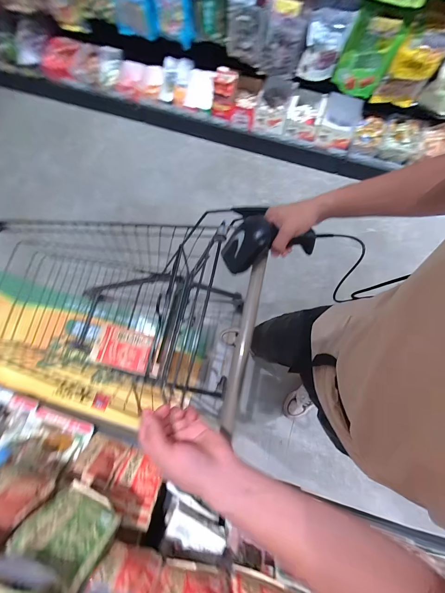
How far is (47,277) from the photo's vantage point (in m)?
1.39

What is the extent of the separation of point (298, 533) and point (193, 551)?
2.676ft

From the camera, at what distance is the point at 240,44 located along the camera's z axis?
1190 mm

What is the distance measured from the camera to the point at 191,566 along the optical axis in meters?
0.71

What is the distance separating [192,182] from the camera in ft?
5.15

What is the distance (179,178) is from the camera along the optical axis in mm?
1572

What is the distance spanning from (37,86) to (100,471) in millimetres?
2142

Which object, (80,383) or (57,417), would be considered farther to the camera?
(80,383)

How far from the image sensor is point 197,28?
3.948 ft

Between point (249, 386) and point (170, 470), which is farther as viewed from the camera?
point (249, 386)

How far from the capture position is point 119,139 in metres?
1.63

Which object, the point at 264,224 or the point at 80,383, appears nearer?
the point at 264,224

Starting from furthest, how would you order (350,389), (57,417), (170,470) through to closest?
(57,417)
(350,389)
(170,470)

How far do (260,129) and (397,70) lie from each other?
616 millimetres

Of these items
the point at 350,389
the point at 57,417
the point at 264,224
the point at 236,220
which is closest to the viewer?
the point at 350,389

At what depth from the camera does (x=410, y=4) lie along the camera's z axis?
892mm

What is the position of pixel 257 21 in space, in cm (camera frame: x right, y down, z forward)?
(13.9, -108.3, 104.6)

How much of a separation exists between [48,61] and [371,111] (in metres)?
1.75

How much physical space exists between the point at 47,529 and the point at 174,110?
70.25 inches

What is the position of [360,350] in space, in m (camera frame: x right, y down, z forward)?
(0.186, 0.073, 0.358)

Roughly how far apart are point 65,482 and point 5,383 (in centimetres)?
56.8

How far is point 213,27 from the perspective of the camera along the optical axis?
1.17 meters

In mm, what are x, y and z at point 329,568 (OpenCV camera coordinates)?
(96, 244, 238)
